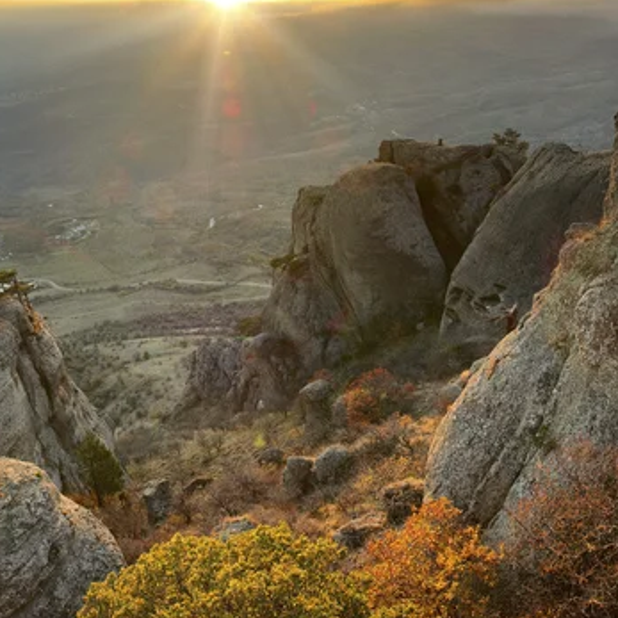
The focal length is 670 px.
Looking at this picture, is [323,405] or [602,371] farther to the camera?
[323,405]

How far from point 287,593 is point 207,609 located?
148 cm

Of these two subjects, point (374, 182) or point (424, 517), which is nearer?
point (424, 517)

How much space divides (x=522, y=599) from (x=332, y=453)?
18.6 meters

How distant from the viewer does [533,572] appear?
634 inches

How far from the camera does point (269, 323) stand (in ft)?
198

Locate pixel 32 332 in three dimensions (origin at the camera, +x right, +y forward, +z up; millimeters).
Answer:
(-14620, 36288, -1121)

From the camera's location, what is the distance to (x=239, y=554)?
46.1 feet

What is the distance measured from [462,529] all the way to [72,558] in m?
10.8

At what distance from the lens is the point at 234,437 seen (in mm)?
51221

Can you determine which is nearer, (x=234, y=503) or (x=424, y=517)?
(x=424, y=517)

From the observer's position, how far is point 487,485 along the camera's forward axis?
19.2 m

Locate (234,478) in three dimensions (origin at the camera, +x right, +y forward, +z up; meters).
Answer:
(-4.09, 38.36, -9.19)

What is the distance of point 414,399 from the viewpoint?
133 feet

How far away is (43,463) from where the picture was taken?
34.0 m

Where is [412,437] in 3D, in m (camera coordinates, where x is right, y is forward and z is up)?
(5.01, 33.04, -6.07)

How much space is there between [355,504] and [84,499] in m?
14.5

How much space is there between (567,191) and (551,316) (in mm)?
23723

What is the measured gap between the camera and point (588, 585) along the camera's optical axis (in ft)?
47.2

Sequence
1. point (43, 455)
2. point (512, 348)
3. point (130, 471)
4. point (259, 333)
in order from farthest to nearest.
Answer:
point (259, 333) → point (130, 471) → point (43, 455) → point (512, 348)

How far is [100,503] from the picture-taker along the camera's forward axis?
3619cm

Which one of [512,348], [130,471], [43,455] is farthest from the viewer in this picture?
[130,471]

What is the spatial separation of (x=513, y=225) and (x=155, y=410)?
139 feet
